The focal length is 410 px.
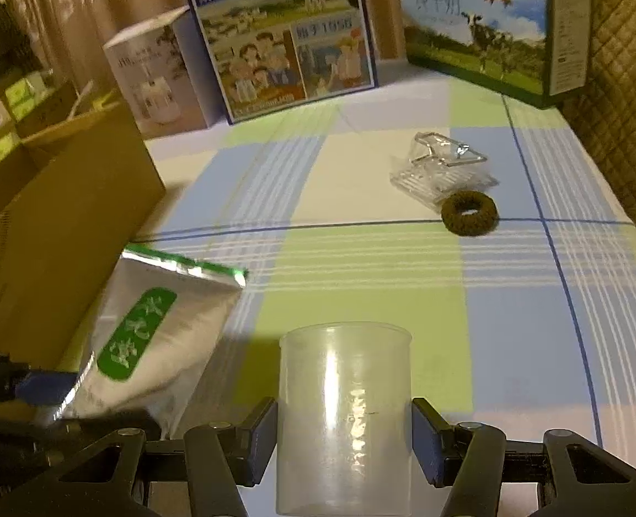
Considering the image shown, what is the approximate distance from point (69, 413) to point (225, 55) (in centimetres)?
49.8

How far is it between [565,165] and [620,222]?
0.10 m

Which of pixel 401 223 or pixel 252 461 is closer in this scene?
pixel 252 461

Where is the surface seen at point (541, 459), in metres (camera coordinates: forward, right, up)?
(0.073, 0.049, -0.043)

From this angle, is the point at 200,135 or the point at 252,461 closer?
the point at 252,461

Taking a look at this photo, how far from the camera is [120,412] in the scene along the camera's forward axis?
0.16 metres

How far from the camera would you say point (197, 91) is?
21.89 inches

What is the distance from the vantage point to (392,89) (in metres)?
0.56

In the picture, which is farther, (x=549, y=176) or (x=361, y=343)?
(x=549, y=176)

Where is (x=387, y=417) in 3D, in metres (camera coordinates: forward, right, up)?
(0.120, 0.021, -0.049)

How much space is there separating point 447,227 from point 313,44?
352 mm

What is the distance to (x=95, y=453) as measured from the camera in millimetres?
73

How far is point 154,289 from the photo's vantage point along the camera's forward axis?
0.21 meters

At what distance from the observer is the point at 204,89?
56.6 cm

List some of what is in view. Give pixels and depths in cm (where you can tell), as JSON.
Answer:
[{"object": "clear plastic tray", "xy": [441, 172]}, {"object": "white box", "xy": [154, 76], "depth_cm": 53.8}, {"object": "brown cardboard box", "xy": [30, 252], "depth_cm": 28.4}, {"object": "dark hair ring", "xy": [470, 212]}, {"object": "clear plastic cup", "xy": [345, 418]}]

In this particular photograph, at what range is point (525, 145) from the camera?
400 millimetres

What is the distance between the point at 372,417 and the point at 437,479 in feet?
0.11

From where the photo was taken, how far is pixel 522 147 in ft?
1.31
